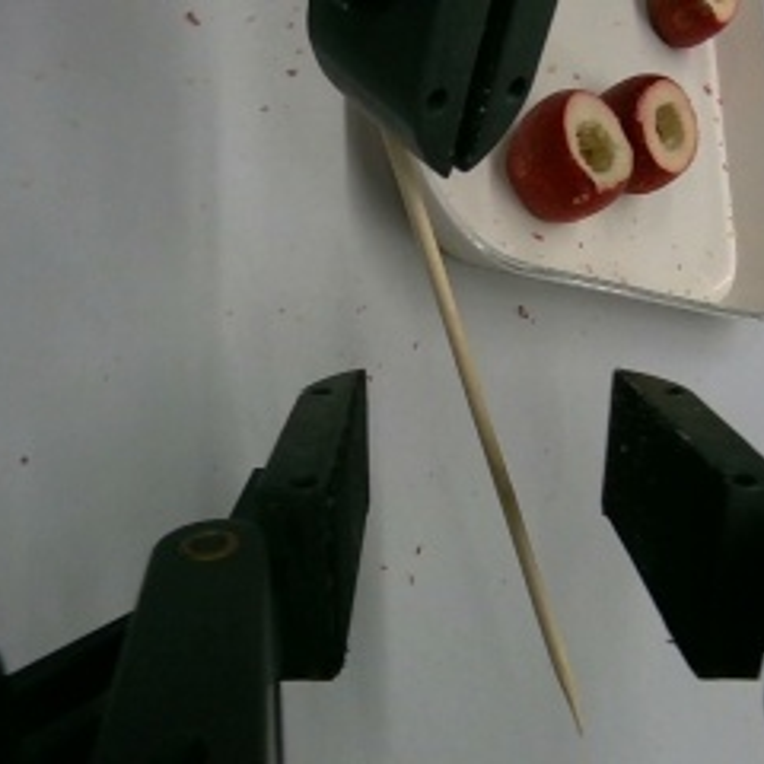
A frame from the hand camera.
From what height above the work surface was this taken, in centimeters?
12.7 cm
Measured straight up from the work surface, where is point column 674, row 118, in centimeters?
2.1 cm
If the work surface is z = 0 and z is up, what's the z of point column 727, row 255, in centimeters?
0.0 cm
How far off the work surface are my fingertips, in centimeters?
4.0 cm
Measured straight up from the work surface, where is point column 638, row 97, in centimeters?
2.2 cm
